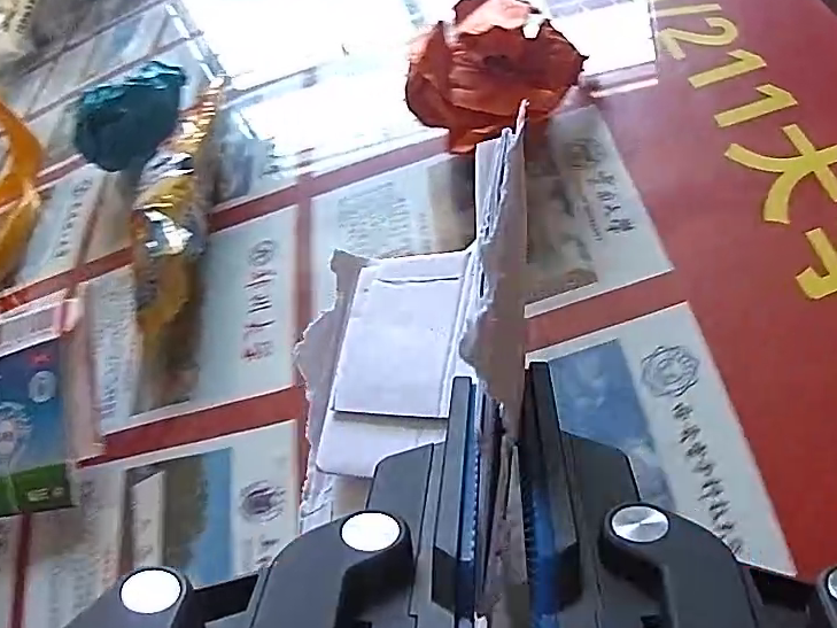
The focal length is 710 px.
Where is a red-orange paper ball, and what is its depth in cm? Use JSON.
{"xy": [493, 66], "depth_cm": 20.0}
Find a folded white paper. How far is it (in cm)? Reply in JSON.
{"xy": [389, 351], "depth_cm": 14.2}
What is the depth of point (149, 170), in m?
0.227
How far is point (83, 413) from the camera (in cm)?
18.5
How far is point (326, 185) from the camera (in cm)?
23.3
